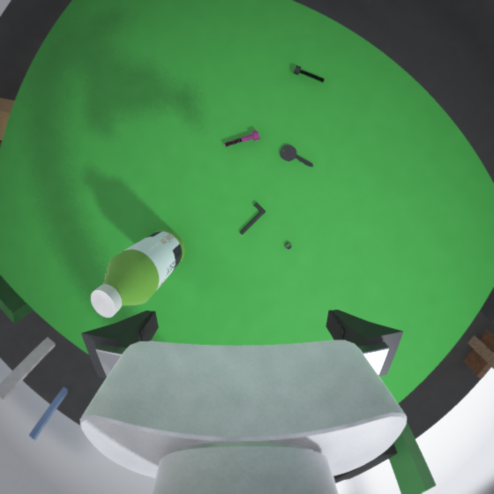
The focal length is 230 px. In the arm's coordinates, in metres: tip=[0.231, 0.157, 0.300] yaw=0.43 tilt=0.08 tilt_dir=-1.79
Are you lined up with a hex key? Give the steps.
Hex key: pixel (254, 219)
Spot straight below the gripper: (249, 235)
Offset right in the image ~ 0.008 m
Offset up in the image ~ 0.026 m
Image right, in the arm's axes = (cos(yaw), sin(yaw)) = (cos(0.43), sin(0.43)) = (0.909, 0.417)
Image up, in the arm's axes = (-sin(yaw), cos(yaw)) = (-0.417, 0.909)
Move = offset right * image right + offset up * image up = 0.008 * (0.909, 0.417) + 0.026 * (-0.417, 0.909) = (-0.004, 0.027) m
New position = tip + move = (0.231, 0.157) + (-0.004, 0.027) = (0.227, 0.184) m
Length of the move = sqrt((-0.004)**2 + 0.027**2) = 0.027 m
Lined up (within 0.02 m)? 0.027 >= 0.02, so no
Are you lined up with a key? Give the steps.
Key: pixel (292, 155)
Spot straight below the gripper: (249, 235)
Offset right in the image ~ 0.062 m
Offset up in the image ~ 0.120 m
Image right, in the arm's axes = (cos(yaw), sin(yaw)) = (cos(0.43), sin(0.43)) = (0.909, 0.417)
Image up, in the arm's axes = (-sin(yaw), cos(yaw)) = (-0.417, 0.909)
Move = offset right * image right + offset up * image up = 0.062 * (0.909, 0.417) + 0.120 * (-0.417, 0.909) = (0.006, 0.135) m
New position = tip + move = (0.231, 0.157) + (0.006, 0.135) = (0.237, 0.292) m
Length of the move = sqrt(0.006**2 + 0.135**2) = 0.135 m
Lined up (within 0.02 m)? 0.135 >= 0.02, so no
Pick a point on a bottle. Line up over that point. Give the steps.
Bottle: pixel (138, 272)
Spot straight below the gripper: (249, 235)
Offset right in the image ~ -0.113 m
Offset up in the image ~ -0.006 m
Image right, in the arm's axes = (cos(yaw), sin(yaw)) = (cos(0.43), sin(0.43)) = (0.909, 0.417)
Image up, in the arm's axes = (-sin(yaw), cos(yaw)) = (-0.417, 0.909)
Move = offset right * image right + offset up * image up = -0.113 * (0.909, 0.417) + (-0.006) * (-0.417, 0.909) = (-0.100, -0.053) m
New position = tip + move = (0.231, 0.157) + (-0.100, -0.053) = (0.131, 0.104) m
Length of the move = sqrt((-0.100)**2 + (-0.053)**2) = 0.113 m
Lined up before moving (within 0.02 m)? 0.113 >= 0.02, so no
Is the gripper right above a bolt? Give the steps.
Bolt: pixel (244, 138)
Spot straight below the gripper: (249, 235)
Offset right in the image ~ -0.006 m
Offset up in the image ~ 0.143 m
Image right, in the arm's axes = (cos(yaw), sin(yaw)) = (cos(0.43), sin(0.43)) = (0.909, 0.417)
Image up, in the arm's axes = (-sin(yaw), cos(yaw)) = (-0.417, 0.909)
Move = offset right * image right + offset up * image up = -0.006 * (0.909, 0.417) + 0.143 * (-0.417, 0.909) = (-0.065, 0.127) m
New position = tip + move = (0.231, 0.157) + (-0.065, 0.127) = (0.166, 0.284) m
Length of the move = sqrt((-0.065)**2 + 0.127**2) = 0.143 m
Lined up (within 0.02 m)? 0.143 >= 0.02, so no
